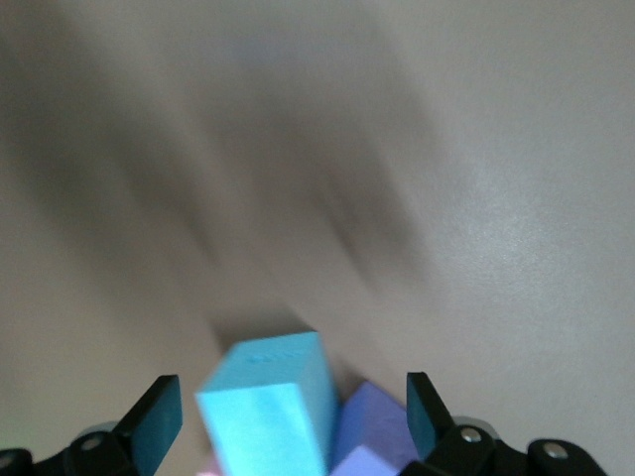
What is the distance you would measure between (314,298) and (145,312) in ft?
0.415

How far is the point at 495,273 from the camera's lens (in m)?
0.221

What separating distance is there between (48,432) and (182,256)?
0.216 m

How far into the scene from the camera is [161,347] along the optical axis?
0.280 m

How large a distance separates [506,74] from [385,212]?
0.314 feet

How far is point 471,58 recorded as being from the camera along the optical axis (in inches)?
7.88

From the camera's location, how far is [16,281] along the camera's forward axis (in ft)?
0.965

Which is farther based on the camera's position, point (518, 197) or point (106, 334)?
point (106, 334)

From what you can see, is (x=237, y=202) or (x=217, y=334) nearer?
(x=237, y=202)

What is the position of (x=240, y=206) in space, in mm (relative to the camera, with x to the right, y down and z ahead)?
(-50, -21, 244)

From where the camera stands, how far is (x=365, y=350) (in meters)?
0.248

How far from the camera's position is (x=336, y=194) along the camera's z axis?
0.230m

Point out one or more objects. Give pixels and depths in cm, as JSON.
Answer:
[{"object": "blue block", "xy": [268, 411], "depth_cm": 20.5}]

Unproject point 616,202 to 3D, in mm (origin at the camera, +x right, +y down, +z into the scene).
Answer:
(157, -19, 201)

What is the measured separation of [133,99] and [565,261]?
0.907ft

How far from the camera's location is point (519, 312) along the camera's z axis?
0.223 meters

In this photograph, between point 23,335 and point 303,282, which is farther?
point 23,335

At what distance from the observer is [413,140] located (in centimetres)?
21.5
